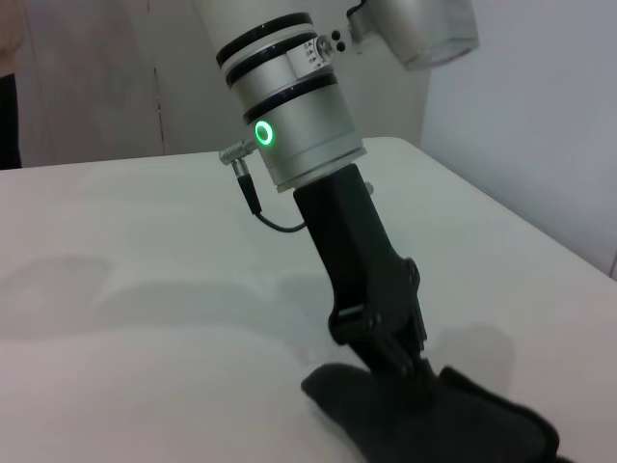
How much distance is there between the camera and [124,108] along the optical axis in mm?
1781

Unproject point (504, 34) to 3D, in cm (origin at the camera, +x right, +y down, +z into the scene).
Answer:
(22.5, -23.6, 69.8)

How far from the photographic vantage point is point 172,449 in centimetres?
35.6

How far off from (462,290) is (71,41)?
1472mm

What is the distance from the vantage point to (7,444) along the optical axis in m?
0.353

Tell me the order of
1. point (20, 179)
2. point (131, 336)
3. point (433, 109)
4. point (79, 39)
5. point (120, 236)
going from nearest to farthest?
point (131, 336)
point (120, 236)
point (20, 179)
point (433, 109)
point (79, 39)

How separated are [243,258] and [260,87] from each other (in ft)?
0.882

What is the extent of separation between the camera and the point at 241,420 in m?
0.378

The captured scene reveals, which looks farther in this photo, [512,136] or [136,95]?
[136,95]

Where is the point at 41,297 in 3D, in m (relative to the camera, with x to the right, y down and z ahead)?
(-0.224, 0.053, 0.484)

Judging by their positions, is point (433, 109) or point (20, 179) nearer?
point (20, 179)

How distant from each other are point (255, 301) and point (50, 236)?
0.740 feet

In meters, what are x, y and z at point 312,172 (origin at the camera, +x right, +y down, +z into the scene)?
(-0.001, -0.033, 0.311)

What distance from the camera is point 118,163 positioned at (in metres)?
0.731

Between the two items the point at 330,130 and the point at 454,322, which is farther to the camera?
the point at 454,322

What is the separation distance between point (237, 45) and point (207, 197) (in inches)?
14.75

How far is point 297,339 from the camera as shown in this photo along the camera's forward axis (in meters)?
0.452

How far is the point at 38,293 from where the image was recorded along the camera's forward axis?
1.604 feet

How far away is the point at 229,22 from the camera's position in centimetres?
30.0

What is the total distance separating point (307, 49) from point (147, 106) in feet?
5.342

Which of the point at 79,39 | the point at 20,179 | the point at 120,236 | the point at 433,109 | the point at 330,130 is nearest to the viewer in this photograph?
the point at 330,130

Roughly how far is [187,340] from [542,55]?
0.487 m

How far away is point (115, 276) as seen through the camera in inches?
20.34
